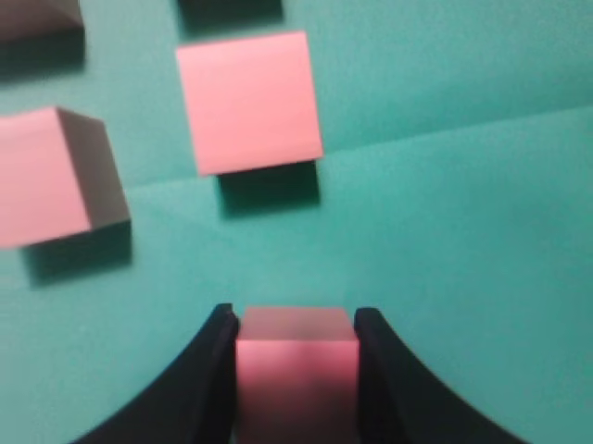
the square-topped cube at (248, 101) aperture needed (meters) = 0.03
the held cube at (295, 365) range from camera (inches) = 4
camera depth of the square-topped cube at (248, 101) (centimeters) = 10
